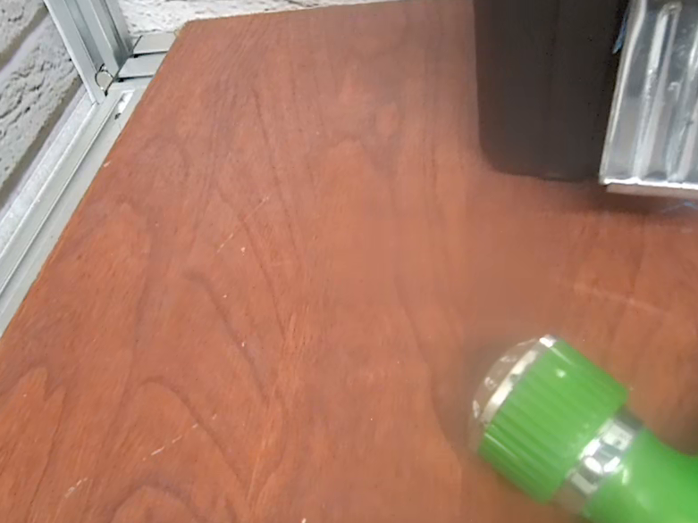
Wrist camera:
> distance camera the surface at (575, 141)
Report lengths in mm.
231 mm
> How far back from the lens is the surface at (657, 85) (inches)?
7.5 in
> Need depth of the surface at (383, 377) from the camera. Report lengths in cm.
20.1 cm
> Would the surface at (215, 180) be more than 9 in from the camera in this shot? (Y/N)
Y
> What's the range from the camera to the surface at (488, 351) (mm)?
202 mm
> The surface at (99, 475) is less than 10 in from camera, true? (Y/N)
Y
